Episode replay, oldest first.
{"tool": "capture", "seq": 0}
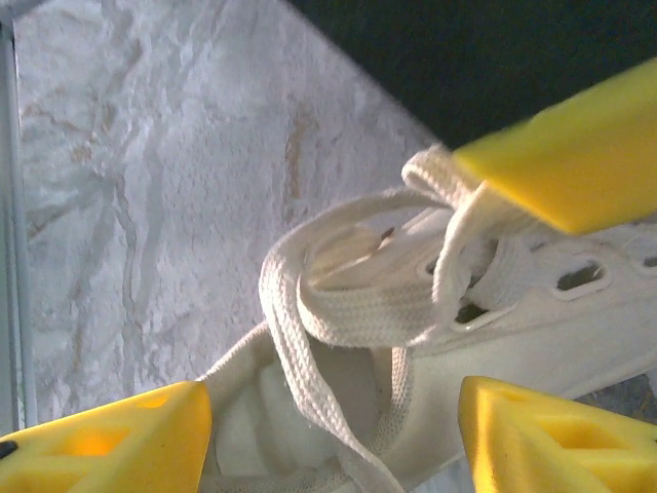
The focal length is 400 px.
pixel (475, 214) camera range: 0.080 metres.
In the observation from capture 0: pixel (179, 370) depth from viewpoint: 0.214 metres.
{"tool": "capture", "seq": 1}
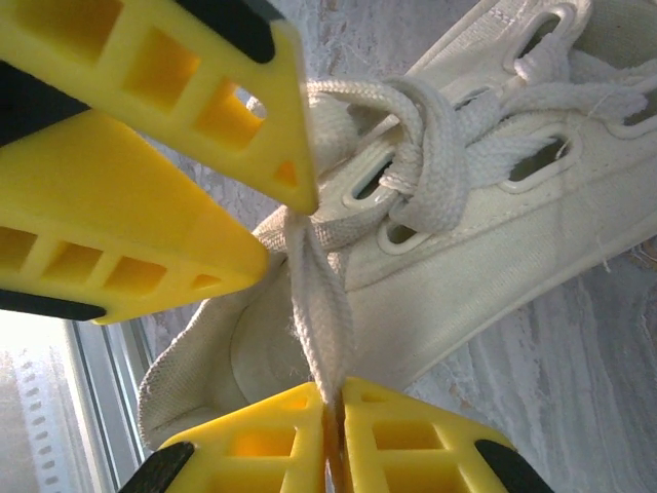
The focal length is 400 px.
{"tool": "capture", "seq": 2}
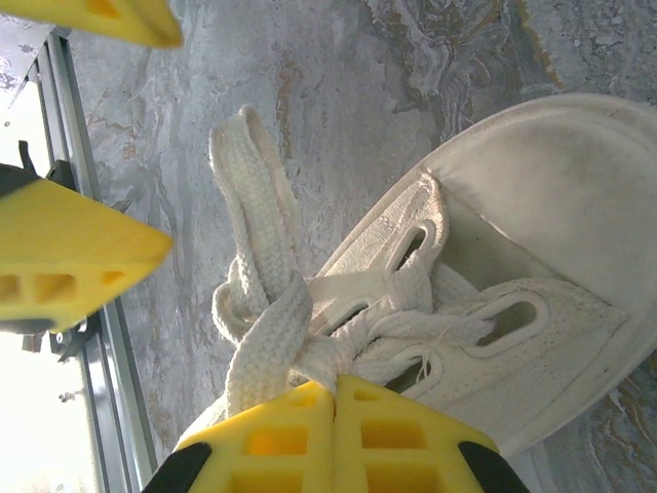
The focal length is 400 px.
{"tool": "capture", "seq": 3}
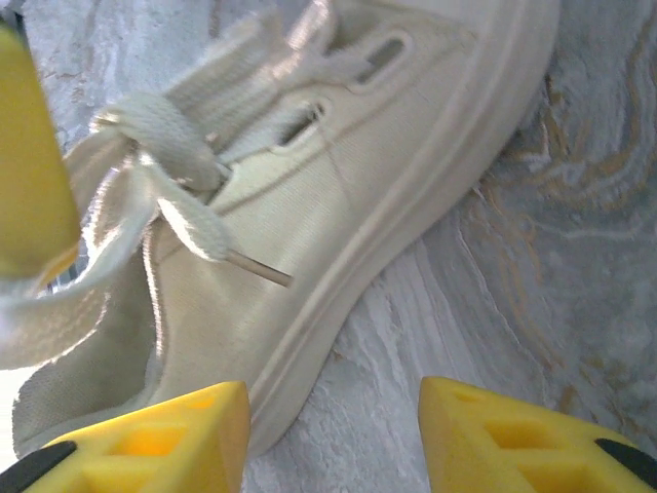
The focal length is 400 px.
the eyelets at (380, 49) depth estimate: 0.123 metres.
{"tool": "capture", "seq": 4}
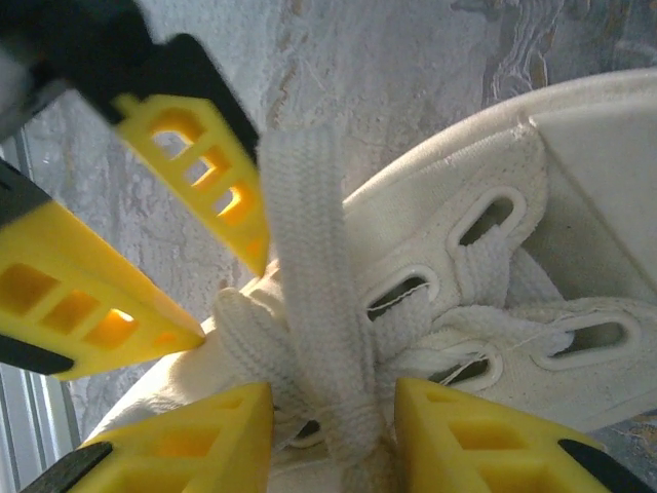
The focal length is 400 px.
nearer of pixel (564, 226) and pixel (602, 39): Pixel (564, 226).
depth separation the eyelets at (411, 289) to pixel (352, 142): 0.066 metres.
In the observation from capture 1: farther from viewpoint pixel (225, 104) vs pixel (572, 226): Pixel (572, 226).
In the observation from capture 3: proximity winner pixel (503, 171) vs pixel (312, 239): Pixel (312, 239).
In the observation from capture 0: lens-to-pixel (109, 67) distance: 0.340 metres.
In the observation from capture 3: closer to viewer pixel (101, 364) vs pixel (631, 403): Pixel (631, 403).
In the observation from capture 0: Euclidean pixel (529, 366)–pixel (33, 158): 0.376 metres.
